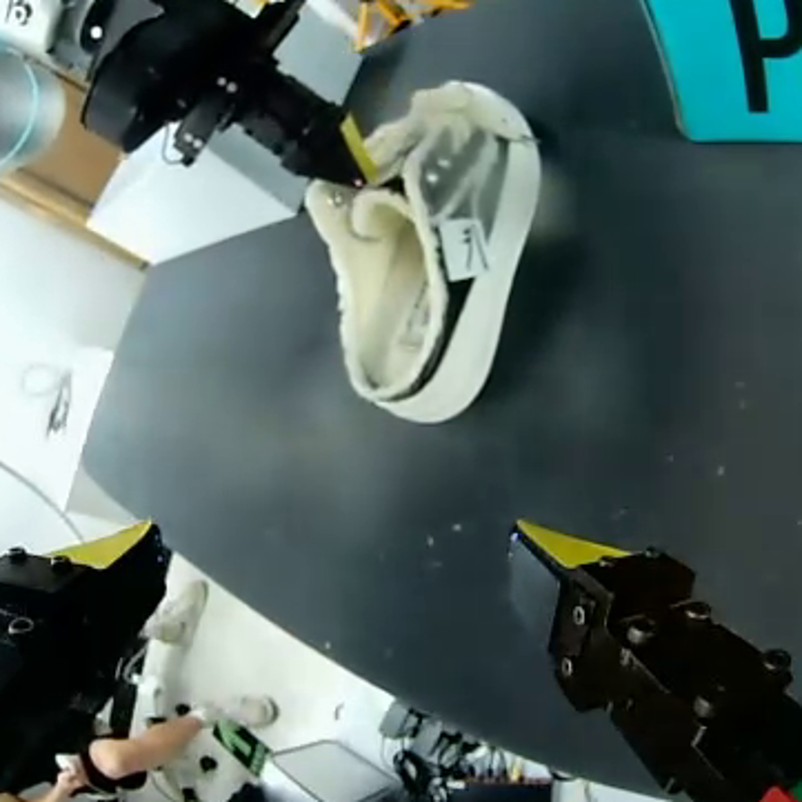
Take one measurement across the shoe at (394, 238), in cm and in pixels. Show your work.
Actual size ≈ 12.7 cm
Edge pixels: (312, 216), (514, 272)
Size in pixels = √((514 - 312)² + (272 - 216)²) = 210 px
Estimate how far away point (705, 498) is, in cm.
16.0
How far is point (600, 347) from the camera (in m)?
0.226
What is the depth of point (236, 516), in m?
0.371
